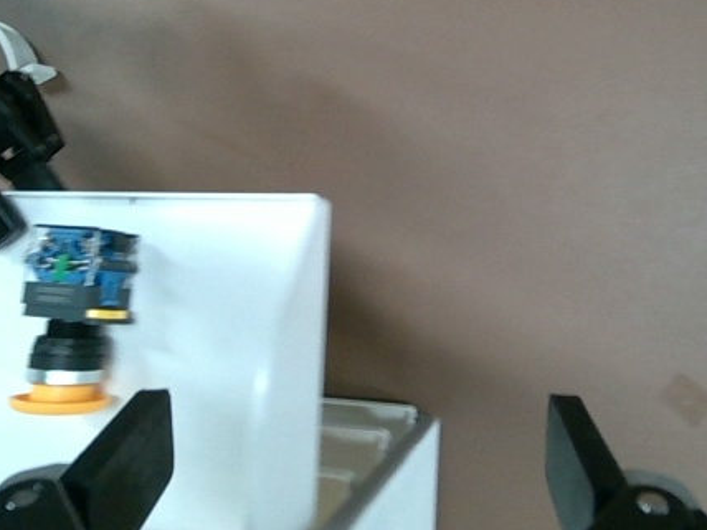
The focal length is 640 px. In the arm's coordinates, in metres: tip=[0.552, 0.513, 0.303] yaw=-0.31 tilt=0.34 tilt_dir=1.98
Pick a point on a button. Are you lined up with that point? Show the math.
Button: at (78, 322)
Where the gripper would land: (488, 315)
Error right in the picture: about -0.152 m
Error up in the picture: about 0.014 m
Picture right, in the arm's axes = (cos(yaw), sin(yaw)) = (cos(-0.31), sin(-0.31)) = (0.952, -0.305)
Picture up, in the arm's axes = (-sin(yaw), cos(yaw)) = (0.305, 0.952)
Move = error right * picture right + error up * picture up = -0.152 * (0.952, -0.305) + 0.014 * (0.305, 0.952) = (-0.140, 0.060) m
Target = tip + move = (0.552, 0.513) + (-0.140, 0.060) = (0.412, 0.573) m
Distance to move = sqrt((-0.140)^2 + 0.060^2) = 0.152 m
Lined up (within 0.02 m)? 0.152 >= 0.02, so no
